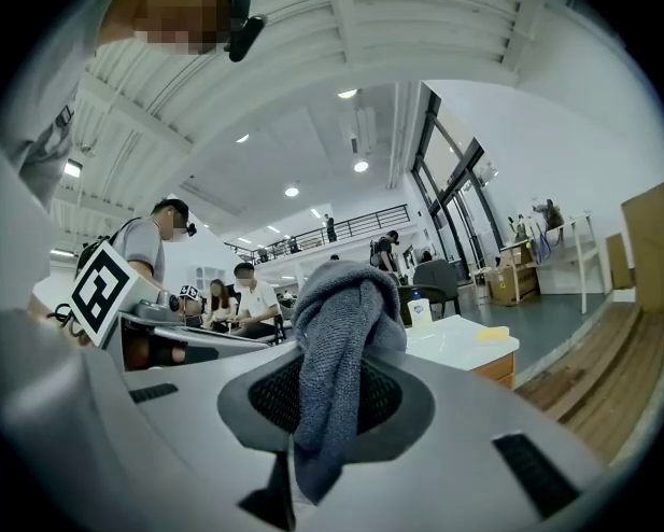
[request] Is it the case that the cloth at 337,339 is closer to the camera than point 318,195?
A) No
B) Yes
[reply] B)
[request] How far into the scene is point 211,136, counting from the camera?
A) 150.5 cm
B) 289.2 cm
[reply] B)
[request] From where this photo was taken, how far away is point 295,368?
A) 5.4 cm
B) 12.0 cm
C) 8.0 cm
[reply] C)
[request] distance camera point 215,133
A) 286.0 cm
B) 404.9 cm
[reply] A)
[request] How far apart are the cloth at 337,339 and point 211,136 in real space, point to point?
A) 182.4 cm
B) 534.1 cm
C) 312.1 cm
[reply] B)
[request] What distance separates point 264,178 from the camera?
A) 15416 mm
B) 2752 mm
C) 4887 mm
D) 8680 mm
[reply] C)
